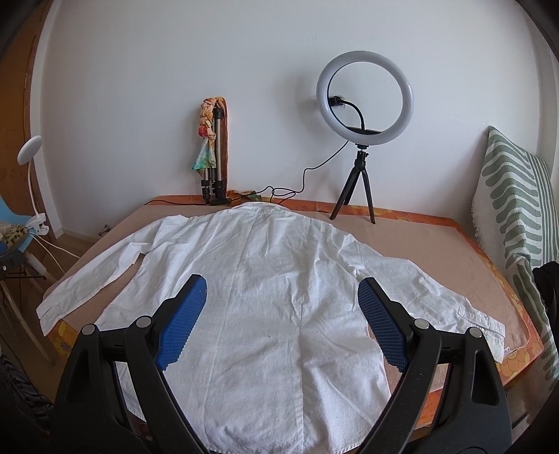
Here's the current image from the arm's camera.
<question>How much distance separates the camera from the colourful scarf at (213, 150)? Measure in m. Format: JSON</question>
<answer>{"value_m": 0.582}</answer>
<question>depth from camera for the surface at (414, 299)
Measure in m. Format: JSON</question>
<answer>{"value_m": 0.321}</answer>
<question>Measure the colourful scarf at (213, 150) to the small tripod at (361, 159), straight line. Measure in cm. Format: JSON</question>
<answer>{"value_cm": 41.3}</answer>
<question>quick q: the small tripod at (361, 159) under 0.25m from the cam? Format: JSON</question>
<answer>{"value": false}</answer>
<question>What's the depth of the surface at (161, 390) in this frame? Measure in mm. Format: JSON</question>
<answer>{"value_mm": 41}</answer>
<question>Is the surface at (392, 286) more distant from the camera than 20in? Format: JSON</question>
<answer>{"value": false}</answer>
